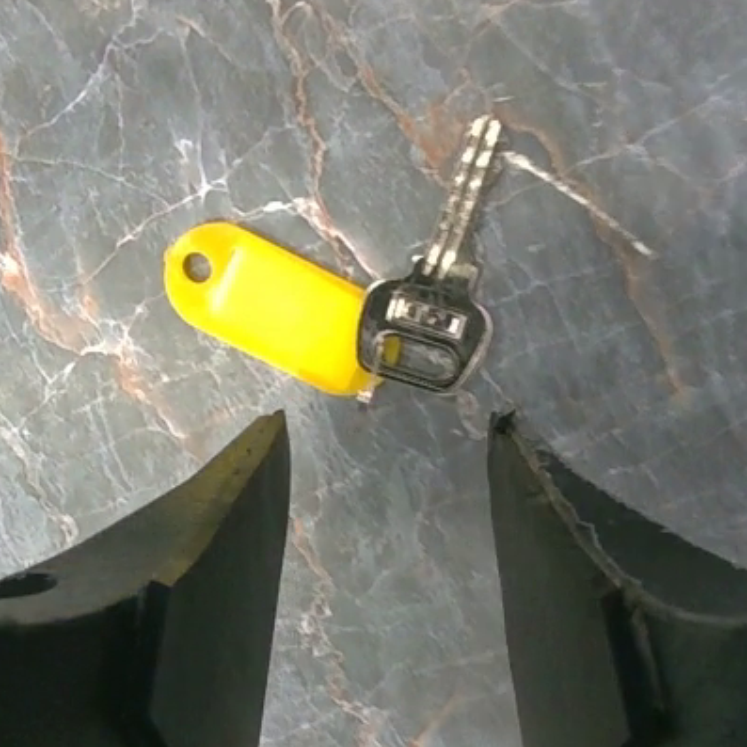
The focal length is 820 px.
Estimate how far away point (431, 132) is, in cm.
15.0
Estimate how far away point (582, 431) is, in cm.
16.1
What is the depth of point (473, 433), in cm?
16.4
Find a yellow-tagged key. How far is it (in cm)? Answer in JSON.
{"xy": [253, 294], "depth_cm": 15.8}
